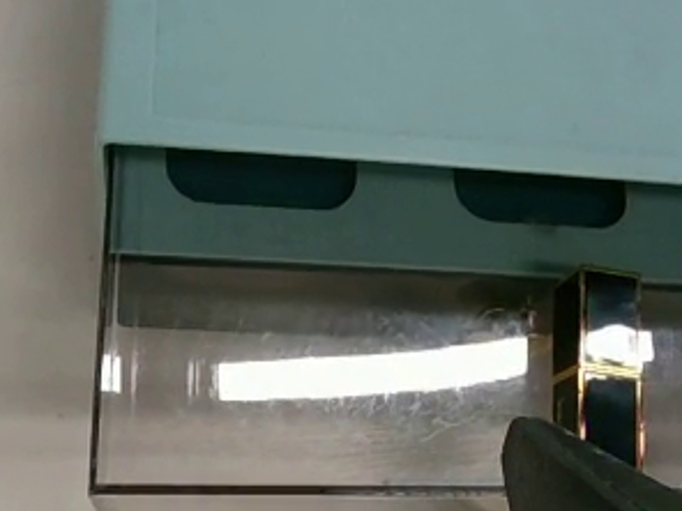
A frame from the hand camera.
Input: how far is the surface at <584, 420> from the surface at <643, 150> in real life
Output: 8.8 centimeters.
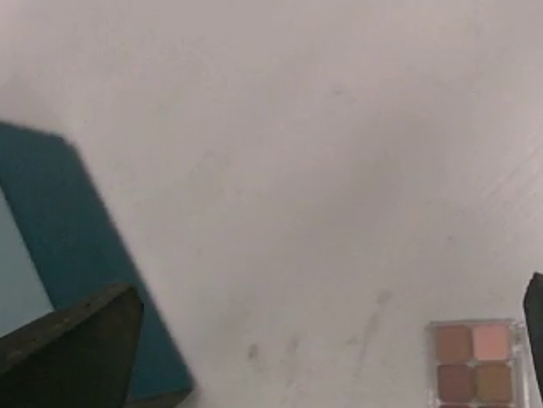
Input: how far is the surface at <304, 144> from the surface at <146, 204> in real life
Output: 13.6 centimeters.
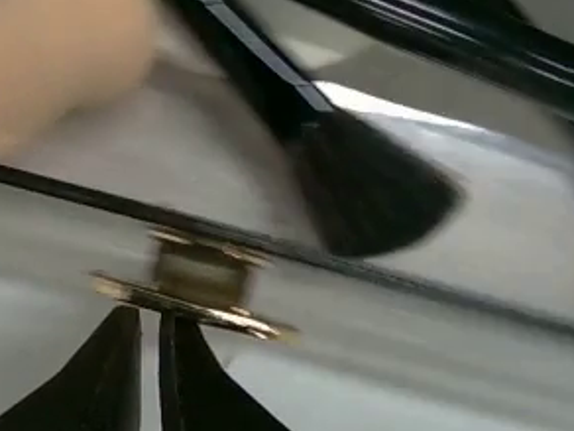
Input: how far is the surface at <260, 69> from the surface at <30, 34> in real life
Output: 4.9 centimeters.
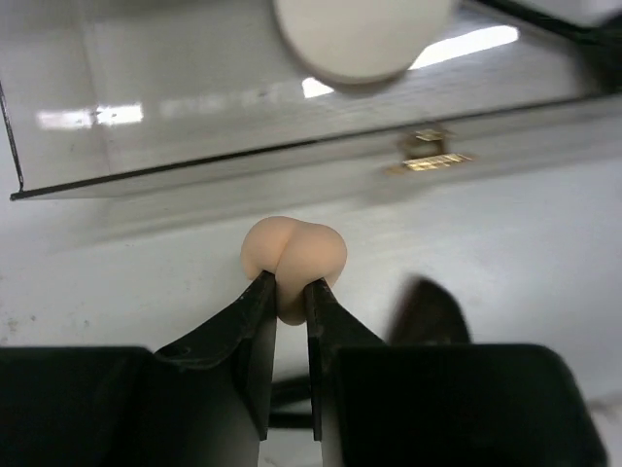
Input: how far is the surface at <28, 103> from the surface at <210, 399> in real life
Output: 23.2 centimeters.
